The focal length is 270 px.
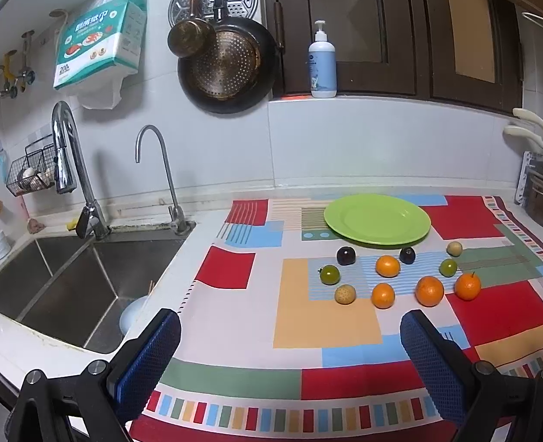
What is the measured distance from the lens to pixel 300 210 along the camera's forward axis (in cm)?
59.3

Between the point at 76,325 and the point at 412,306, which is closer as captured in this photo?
the point at 412,306

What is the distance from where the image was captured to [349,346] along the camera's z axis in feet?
0.867

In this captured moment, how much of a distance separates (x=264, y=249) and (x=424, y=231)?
29.7cm

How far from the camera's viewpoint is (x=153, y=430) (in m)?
0.183

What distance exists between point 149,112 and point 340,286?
581mm

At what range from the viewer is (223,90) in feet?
1.639

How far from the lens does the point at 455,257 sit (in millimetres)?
374

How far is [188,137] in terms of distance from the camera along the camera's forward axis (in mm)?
596

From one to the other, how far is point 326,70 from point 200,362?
22.69 inches

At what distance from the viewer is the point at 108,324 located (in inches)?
22.74

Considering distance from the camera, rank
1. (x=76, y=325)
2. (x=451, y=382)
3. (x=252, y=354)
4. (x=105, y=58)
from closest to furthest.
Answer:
(x=451, y=382) < (x=252, y=354) < (x=105, y=58) < (x=76, y=325)

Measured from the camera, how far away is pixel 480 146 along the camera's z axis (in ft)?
1.677

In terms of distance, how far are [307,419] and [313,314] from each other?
0.141 m

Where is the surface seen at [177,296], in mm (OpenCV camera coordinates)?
(-142, 109, 367)

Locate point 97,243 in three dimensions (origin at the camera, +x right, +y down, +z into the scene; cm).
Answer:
(-47.9, 5.6, 61.3)

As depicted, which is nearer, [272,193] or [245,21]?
[245,21]

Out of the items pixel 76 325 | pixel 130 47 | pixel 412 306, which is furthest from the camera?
pixel 76 325

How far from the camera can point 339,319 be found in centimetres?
30.3

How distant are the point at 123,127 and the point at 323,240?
0.574 metres

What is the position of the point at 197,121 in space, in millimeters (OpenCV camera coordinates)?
(-175, -232, 576)

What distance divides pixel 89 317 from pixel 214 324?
497 mm

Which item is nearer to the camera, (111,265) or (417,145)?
(417,145)
